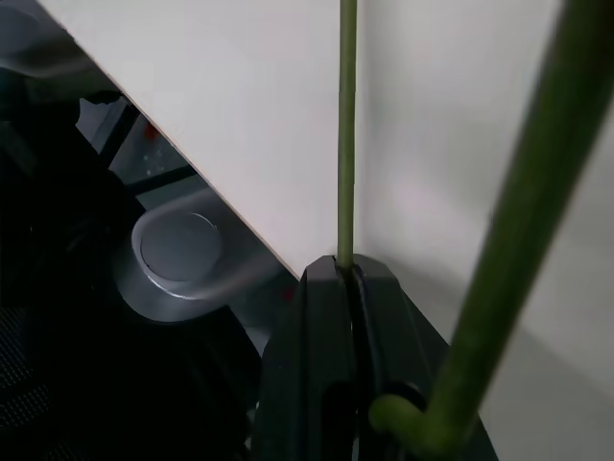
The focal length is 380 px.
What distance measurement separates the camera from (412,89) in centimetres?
9.2

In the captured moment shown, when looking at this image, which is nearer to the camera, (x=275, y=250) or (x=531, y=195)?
(x=531, y=195)

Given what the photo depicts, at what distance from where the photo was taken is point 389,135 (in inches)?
3.74

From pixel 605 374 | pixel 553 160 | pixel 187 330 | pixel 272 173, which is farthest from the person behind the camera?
pixel 187 330

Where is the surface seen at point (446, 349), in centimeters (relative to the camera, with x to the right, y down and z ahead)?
(2.6, 2.1, 6.7)

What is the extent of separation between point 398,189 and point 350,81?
29 mm

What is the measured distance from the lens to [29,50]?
284 mm

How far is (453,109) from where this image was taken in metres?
0.089

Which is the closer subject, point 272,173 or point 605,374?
point 605,374

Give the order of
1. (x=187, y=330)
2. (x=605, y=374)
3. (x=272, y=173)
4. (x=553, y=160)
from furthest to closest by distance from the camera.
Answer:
(x=187, y=330) → (x=272, y=173) → (x=605, y=374) → (x=553, y=160)

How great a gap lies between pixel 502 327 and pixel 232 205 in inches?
3.17

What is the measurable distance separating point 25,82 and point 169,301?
0.202m

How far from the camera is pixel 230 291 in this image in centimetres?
27.1

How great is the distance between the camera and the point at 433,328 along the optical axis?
0.232 ft

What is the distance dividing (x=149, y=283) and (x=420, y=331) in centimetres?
21.7

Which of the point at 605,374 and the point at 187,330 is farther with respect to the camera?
the point at 187,330

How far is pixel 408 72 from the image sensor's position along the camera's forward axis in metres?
0.091

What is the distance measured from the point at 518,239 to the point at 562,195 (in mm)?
12

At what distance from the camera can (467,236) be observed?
0.300 feet

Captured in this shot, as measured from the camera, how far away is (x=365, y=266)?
8.5 cm

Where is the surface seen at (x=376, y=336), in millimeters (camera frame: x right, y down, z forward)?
(13, 18, 65)

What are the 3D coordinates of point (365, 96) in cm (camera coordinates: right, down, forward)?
(1.6, -3.4, 9.6)
